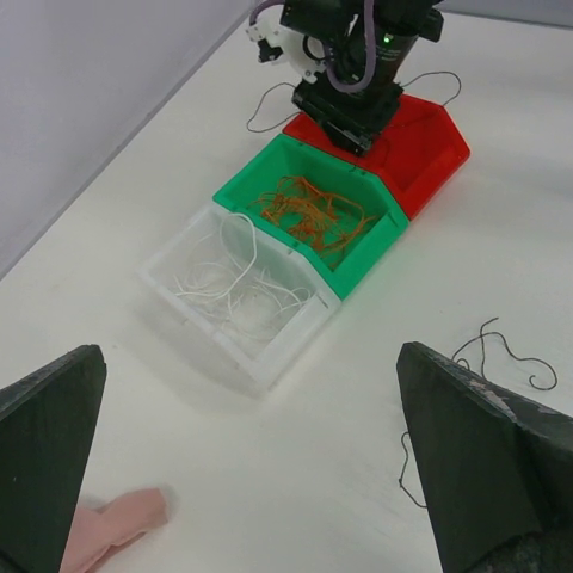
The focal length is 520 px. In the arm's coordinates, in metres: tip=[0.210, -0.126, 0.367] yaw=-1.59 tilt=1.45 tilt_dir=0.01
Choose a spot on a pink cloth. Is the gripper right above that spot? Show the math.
Pink cloth: at (105, 530)
Where the gripper would land: (366, 524)
Error right in the image: about -0.216 m
Error up in the image: about -0.003 m
Image right, in the arm's axes = (cos(yaw), sin(yaw)) = (cos(-1.59), sin(-1.59)) = (-0.019, -1.000)
Image up, in the arm's axes = (-sin(yaw), cos(yaw)) = (1.000, -0.019)
Move = error right * image right + error up * image up = -0.216 * (-0.019, -1.000) + (-0.003) * (1.000, -0.019) = (0.001, 0.216) m
Target = tip + move = (0.210, -0.126) + (0.001, 0.216) = (0.211, 0.090) m
Length of the move = sqrt(0.001^2 + 0.216^2) = 0.216 m
Lined up (within 0.02 m)? 0.216 >= 0.02, so no
